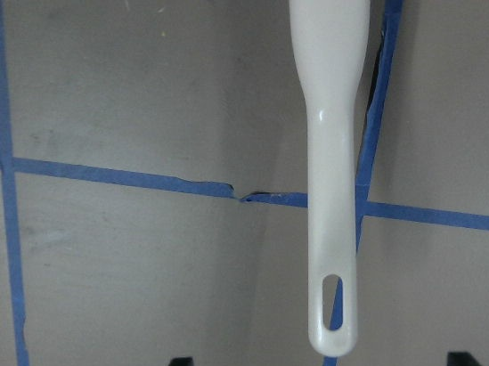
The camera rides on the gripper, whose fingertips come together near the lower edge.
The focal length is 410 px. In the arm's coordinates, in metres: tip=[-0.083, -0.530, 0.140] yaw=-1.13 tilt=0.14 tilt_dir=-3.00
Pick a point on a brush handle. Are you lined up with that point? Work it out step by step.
Brush handle: pixel (330, 28)
Spot straight below the gripper: (315, 309)
Error right in the picture: about 0.009 m
Error up in the picture: about 0.133 m
Picture right, in the arm's axes = (cos(yaw), sin(yaw)) = (cos(-1.13), sin(-1.13)) = (0.427, -0.904)
Picture up, in the arm's axes = (-sin(yaw), cos(yaw)) = (0.904, 0.427)
Move = error right * picture right + error up * picture up = 0.009 * (0.427, -0.904) + 0.133 * (0.904, 0.427) = (0.124, 0.049) m
New position = tip + move = (-0.083, -0.530) + (0.124, 0.049) = (0.041, -0.481) m
Length of the move = sqrt(0.124^2 + 0.049^2) = 0.133 m
Lined up (within 0.02 m)? 0.133 >= 0.02, so no
